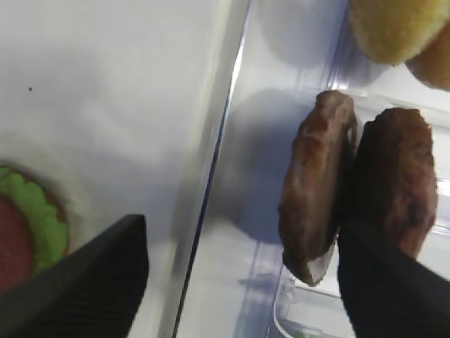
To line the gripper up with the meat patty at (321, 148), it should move 3 centimeters to the right and 2 centimeters up.
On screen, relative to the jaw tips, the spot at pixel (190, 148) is higher.
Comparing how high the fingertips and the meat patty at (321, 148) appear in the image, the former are lower.
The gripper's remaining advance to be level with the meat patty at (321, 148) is 4 centimeters.
